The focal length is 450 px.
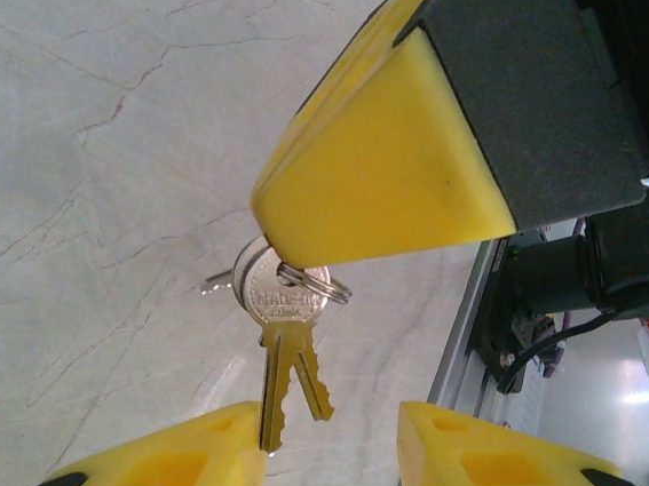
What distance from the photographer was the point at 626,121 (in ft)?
0.259

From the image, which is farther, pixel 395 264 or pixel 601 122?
pixel 395 264

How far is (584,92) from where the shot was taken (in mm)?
73

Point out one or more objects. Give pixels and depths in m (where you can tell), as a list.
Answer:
- key (270, 391): 0.088 m
- small ring (315, 284)

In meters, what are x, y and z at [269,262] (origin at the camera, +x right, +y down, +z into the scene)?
(-0.010, 0.004, 0.086)

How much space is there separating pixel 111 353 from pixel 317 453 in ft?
0.359

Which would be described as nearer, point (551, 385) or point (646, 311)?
point (646, 311)

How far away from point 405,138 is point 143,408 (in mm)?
147

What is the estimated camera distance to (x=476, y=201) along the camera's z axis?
67 mm

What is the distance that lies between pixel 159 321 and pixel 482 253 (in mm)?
293

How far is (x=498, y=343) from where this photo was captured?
0.347 metres

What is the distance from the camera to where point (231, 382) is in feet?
0.627

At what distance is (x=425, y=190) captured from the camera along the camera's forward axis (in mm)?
68

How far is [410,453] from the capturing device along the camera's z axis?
7.9 cm

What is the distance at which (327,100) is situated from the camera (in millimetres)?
81

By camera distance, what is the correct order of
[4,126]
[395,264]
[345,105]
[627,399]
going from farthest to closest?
[627,399], [395,264], [4,126], [345,105]

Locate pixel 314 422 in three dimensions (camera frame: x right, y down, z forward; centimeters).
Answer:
(-0.5, 8.8, 21.7)
